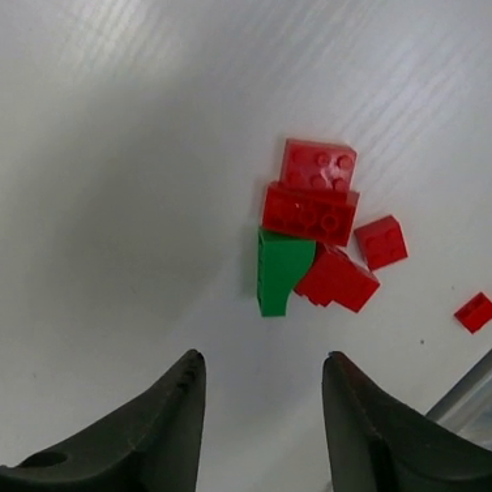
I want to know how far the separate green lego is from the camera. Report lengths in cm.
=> approx. 18.5 cm
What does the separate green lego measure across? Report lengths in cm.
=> approx. 1.7 cm
